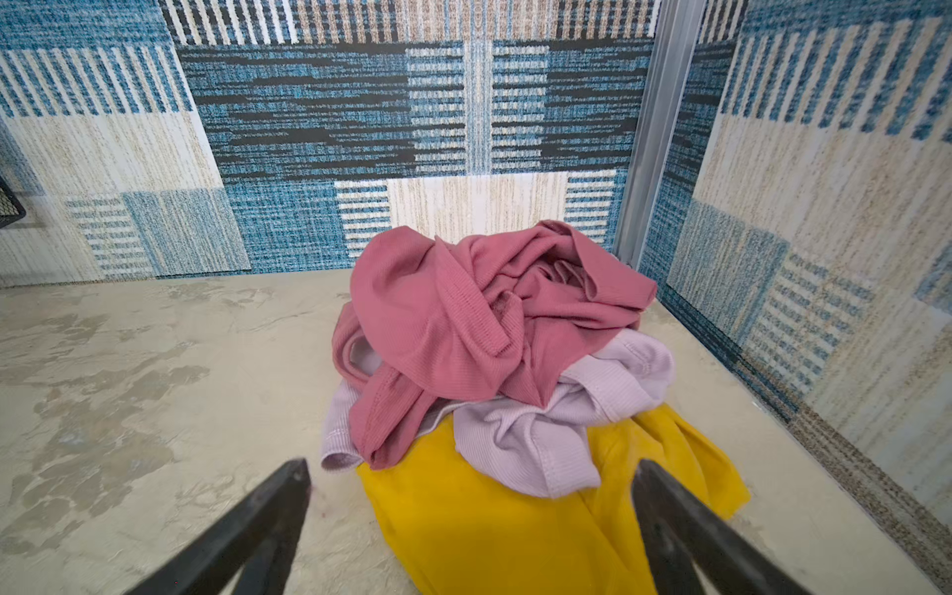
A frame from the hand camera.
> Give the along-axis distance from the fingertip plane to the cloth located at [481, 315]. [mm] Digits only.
114
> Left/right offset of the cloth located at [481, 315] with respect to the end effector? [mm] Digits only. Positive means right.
+9
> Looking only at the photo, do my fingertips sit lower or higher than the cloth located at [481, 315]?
lower
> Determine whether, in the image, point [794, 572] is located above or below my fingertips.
below
